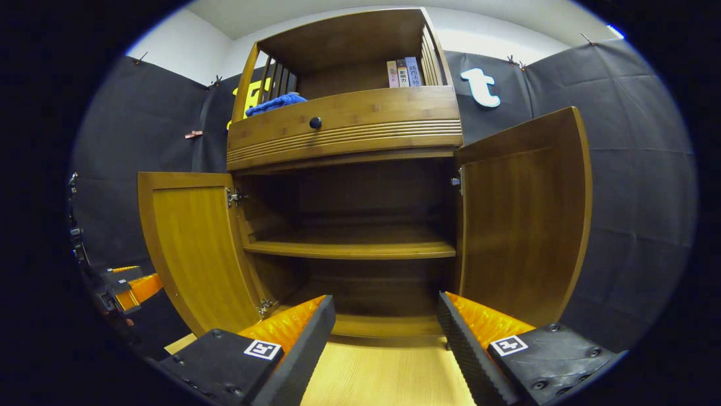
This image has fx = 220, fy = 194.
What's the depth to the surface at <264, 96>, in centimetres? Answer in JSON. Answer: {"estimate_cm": 63.5}
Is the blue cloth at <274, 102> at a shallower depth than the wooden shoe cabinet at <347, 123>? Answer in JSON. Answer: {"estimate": false}
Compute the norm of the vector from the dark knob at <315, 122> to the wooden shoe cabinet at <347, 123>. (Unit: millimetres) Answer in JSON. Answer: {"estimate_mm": 67}
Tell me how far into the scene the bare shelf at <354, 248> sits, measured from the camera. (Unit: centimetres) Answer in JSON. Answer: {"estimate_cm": 48.6}
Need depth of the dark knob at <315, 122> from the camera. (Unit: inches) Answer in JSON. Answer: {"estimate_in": 15.6}
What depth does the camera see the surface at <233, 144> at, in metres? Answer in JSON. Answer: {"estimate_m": 0.459}
